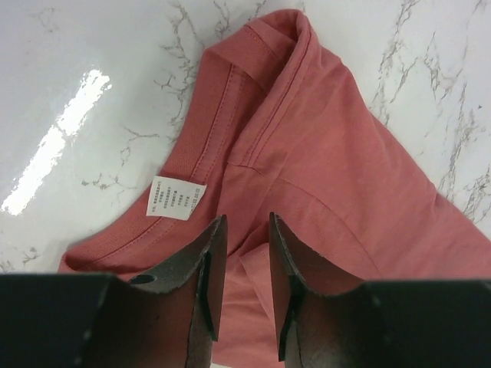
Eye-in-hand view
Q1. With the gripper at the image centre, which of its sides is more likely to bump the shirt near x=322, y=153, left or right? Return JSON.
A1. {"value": "right"}

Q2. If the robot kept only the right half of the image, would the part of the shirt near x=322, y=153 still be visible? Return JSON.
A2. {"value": "yes"}

